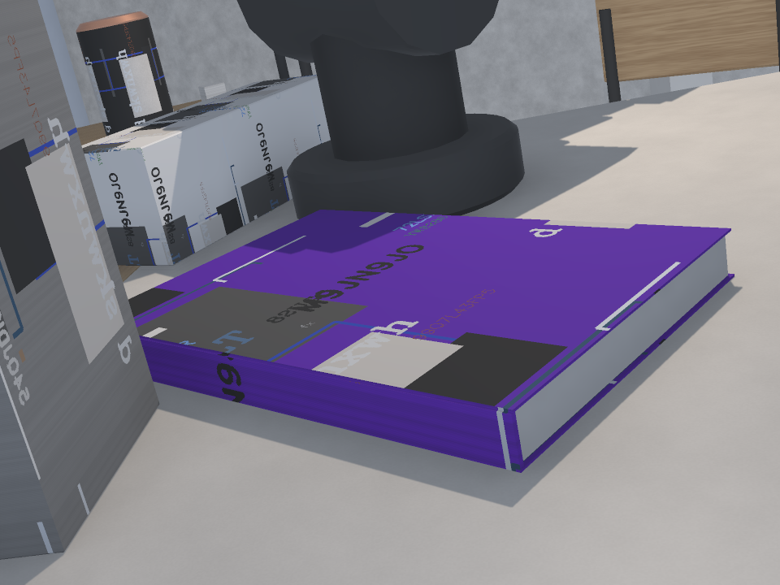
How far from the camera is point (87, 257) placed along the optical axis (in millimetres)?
338

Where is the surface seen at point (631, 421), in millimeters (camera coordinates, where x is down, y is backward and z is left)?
(40, -302, -75)

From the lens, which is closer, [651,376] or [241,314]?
[651,376]

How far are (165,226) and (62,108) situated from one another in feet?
0.721

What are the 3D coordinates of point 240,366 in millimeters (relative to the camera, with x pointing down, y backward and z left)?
(27, -360, 55)

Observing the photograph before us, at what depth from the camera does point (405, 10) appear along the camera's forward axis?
507 mm

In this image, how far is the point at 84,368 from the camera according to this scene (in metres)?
0.323

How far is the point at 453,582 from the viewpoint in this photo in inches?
9.66

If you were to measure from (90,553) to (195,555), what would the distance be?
3.5cm

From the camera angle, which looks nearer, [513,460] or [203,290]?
[513,460]

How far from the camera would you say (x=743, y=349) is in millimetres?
333

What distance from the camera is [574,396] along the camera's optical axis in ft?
1.017

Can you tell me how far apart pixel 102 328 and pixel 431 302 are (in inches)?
4.73

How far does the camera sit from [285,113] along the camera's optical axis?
2.125 ft

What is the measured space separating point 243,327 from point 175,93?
4.061 m

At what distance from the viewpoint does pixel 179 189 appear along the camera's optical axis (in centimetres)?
56.3

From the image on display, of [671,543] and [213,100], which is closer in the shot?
[671,543]

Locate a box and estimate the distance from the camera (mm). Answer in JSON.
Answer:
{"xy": [203, 168], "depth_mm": 580}
